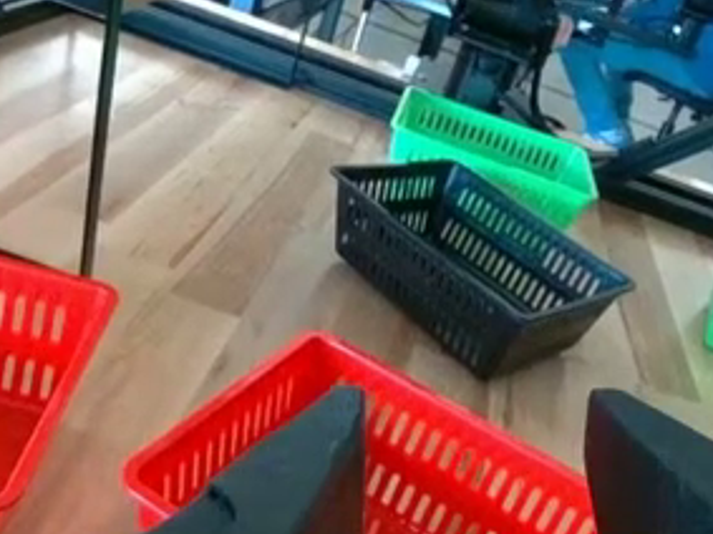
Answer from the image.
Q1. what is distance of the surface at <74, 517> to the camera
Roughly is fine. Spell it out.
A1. Twenty-eight centimetres

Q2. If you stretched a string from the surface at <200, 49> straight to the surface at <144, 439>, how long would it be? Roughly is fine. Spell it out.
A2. Fifty-three centimetres

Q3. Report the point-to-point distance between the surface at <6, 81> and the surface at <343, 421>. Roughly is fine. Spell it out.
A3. Fifty-six centimetres

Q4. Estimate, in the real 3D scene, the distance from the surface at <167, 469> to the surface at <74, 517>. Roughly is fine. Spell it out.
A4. Six centimetres

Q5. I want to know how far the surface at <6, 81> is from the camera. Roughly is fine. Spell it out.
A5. Fifty-eight centimetres

